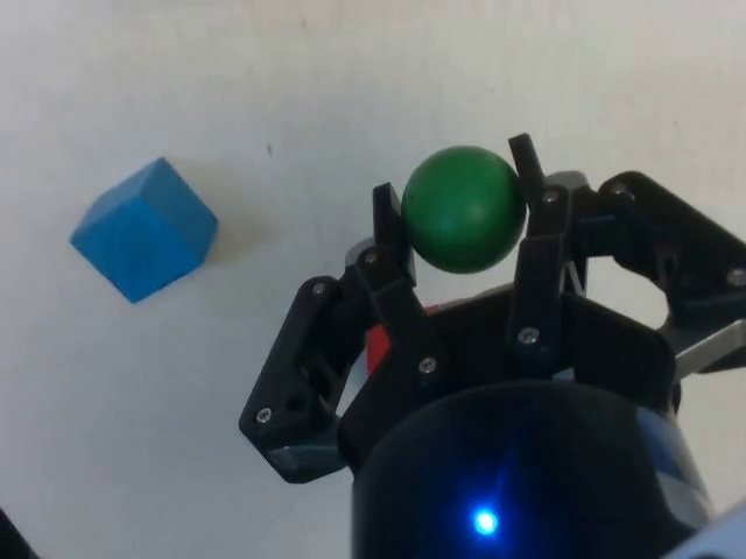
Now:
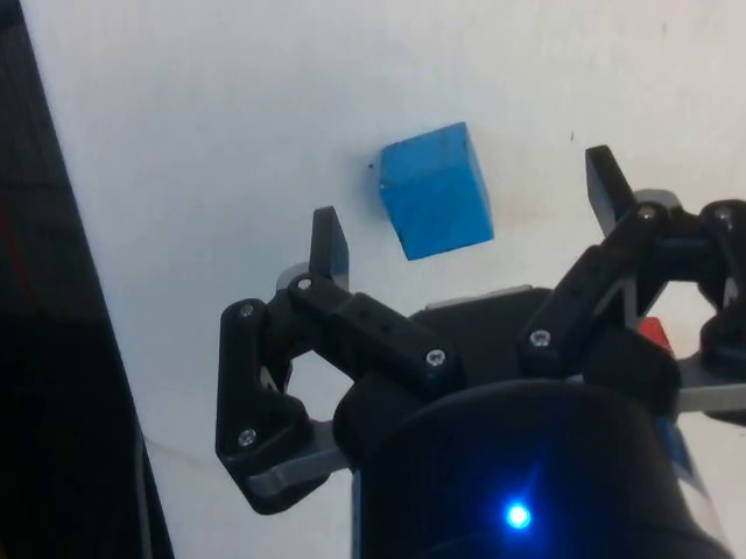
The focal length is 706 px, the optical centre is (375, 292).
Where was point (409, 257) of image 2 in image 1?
[132, 300]
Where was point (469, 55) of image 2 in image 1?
[137, 94]
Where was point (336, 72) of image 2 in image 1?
[24, 138]
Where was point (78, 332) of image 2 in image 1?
hidden
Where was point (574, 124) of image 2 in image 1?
[265, 137]
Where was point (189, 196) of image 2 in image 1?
out of view
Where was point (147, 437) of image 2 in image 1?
[12, 524]
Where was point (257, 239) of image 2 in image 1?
[24, 311]
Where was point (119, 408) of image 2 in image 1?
hidden
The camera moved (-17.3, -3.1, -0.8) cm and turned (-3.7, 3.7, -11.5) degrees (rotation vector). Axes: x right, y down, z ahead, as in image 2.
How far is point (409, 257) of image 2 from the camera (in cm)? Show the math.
In image 1: (132, 300)
Lens distortion: small
Without the rotation = (132, 300) rotated by (3.7, -3.7, 11.5) degrees = (87, 200)
Disparity in x = 87 - 409 = -322 px
Pixels from centre = 87 - 375 = -288 px
Depth = (focal length · move right - pixels from centre · move ahead) / disparity = (706 · (-17.3) - (-288) · (-0.8)) / (-322) = (-12213.8 - 230.4) / (-322) = -12444.2 / (-322) = 38.6 cm
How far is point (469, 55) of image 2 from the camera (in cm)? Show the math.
In image 1: (137, 94)
Lens distortion: small
Without the rotation = (137, 94) rotated by (3.7, -3.7, 11.5) degrees = (131, -12)
Disparity in x = 131 - 469 = -338 px
Pixels from centre = 131 - 375 = -244 px
Depth = (focal length · move right - pixels from centre · move ahead) / disparity = (706 · (-17.3) - (-244) · (-0.8)) / (-338) = (-12213.8 - 195.2) / (-338) = -12409 / (-338) = 36.7 cm
